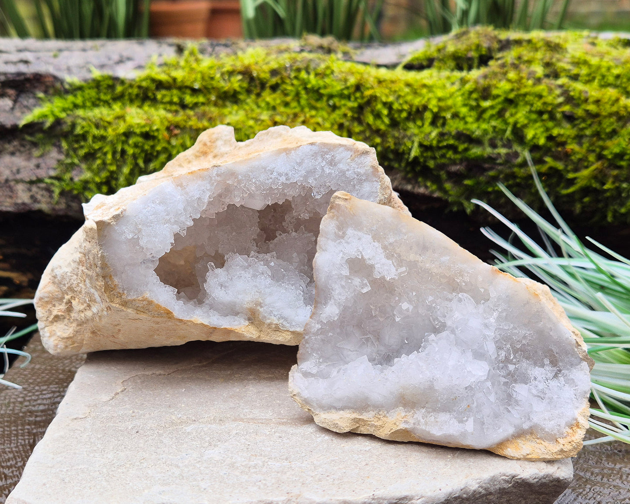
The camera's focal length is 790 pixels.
- The geode half @ 204,244 — how long is it?
- 0.105 m
- From this vantage point, how far off is the geode half @ 204,244?
- 0.229 m
